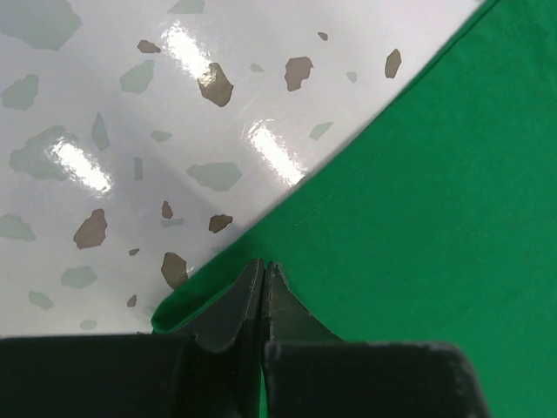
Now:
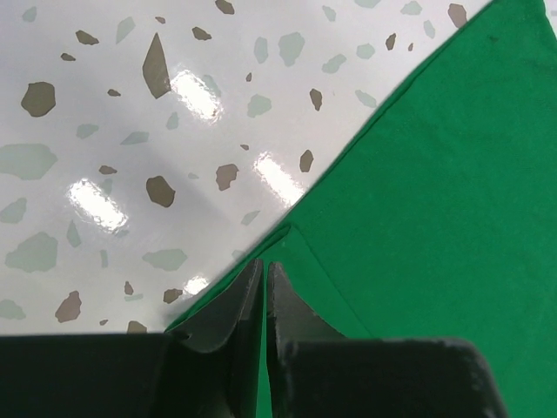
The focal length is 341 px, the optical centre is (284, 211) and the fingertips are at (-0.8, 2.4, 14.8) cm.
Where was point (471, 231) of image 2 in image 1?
out of view
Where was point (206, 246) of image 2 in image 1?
[265, 162]
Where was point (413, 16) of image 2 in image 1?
out of view
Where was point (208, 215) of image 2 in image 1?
[271, 122]
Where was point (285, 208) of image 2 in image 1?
[362, 122]
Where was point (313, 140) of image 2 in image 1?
[404, 35]
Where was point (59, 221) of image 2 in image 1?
[82, 112]
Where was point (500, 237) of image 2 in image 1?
out of view
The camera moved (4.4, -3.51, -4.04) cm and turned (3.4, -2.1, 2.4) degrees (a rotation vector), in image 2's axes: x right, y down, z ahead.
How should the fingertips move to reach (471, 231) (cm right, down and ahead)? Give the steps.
Same point in image 1: out of view, so can't triangulate
Estimated depth ≈ 24.8 cm
Right of the camera ≈ 13.8 cm
Down from the camera ≈ 1.4 cm
Offset = (right, down, depth) − fingertips = (13.8, 1.4, 24.8) − (-0.8, 2.4, 14.8) = (14.6, -1.0, 10.0) cm
Between the fingers? no
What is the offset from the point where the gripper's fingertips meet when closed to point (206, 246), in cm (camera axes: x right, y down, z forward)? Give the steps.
Same point in image 1: (265, 162)
Lens distortion: small
With the camera's turn undone = (265, 162) rotated by (-3.4, 2.1, -2.4) degrees = (276, 183)
Shift in x = 276 − 206 = 70 px
Pixels from centre = 276 − 284 = -8 px
Depth = (focal length × move right − pixels from centre × move ahead) ÷ shift = (341 × 4.4 − (-8) × (-4.04)) ÷ 70 = (1500.4 − 32.32) ÷ 70 = 1468.08 ÷ 70 = 21.0 cm
Right of the camera = (x − centre x) × depth ÷ focal length = (206 − 284) × 21.0 ÷ 341 = -4.8 cm
Down from the camera = (y − centre y) × depth ÷ focal length = (246 − 211) × 21.0 ÷ 341 = 2.2 cm
Offset = (right, down, depth) − fingertips = (-4.8, 2.2, 21.0) − (-0.8, 2.4, 14.8) = (-4.0, -0.2, 6.2) cm
Between the fingers? no
